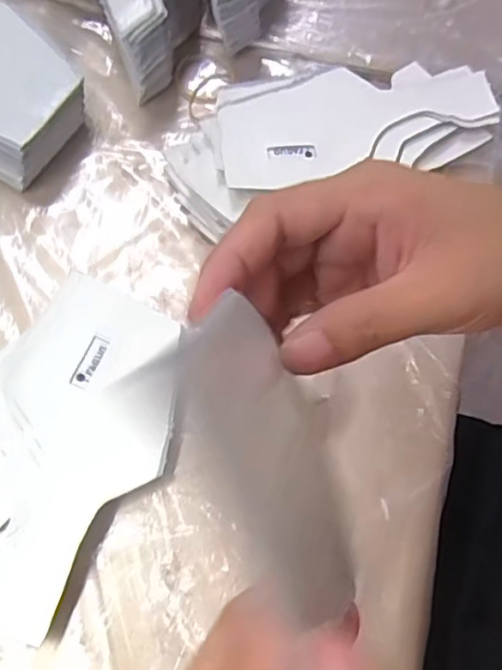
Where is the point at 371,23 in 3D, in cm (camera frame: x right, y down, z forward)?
(10.0, -25.6, 50.9)

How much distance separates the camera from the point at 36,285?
41.3cm

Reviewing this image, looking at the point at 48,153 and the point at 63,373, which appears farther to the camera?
the point at 48,153

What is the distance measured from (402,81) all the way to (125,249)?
0.816ft

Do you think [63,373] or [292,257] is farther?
[63,373]

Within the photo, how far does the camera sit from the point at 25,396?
1.218 feet

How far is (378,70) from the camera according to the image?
1.633 feet

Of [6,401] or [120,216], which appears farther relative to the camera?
[120,216]

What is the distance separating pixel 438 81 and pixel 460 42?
0.067 m

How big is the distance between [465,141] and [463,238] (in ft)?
0.990

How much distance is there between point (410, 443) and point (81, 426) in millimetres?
209

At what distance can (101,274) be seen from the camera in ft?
1.366

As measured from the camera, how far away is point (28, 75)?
1.433ft

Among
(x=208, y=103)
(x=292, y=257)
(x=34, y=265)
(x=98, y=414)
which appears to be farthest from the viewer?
(x=208, y=103)

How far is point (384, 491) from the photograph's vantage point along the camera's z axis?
1.183 ft

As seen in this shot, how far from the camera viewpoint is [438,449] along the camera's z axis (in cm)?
37.1

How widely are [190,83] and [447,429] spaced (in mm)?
335

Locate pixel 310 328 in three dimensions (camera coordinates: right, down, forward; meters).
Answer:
(0.020, -0.001, 0.194)

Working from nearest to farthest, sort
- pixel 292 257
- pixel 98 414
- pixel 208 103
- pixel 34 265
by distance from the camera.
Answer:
pixel 292 257
pixel 98 414
pixel 34 265
pixel 208 103

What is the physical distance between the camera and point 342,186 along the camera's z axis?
19.3 centimetres

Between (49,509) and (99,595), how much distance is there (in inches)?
2.32

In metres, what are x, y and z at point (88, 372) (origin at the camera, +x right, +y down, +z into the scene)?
(-0.103, 0.025, 0.372)

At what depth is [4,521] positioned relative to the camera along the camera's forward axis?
1.128ft
